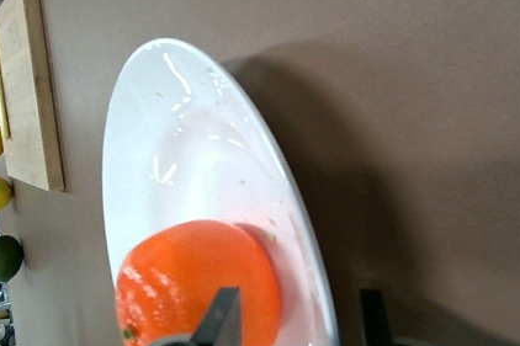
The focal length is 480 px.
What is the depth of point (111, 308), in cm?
44.9
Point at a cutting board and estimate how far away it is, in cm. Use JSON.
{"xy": [31, 150], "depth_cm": 58.1}
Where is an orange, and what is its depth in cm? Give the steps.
Pixel: (171, 276)
Edge pixels: (117, 280), (280, 311)
Size in pixels = √((280 − 117)² + (311 − 280)²) = 166 px
True size ≈ 6.6 cm
Depth = focal length × true size ÷ size in pixels = 480 × 6.6 ÷ 166 = 19.1 cm
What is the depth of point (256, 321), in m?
0.182
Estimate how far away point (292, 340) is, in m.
0.198
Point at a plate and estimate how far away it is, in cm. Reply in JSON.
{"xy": [190, 150], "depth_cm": 24.5}
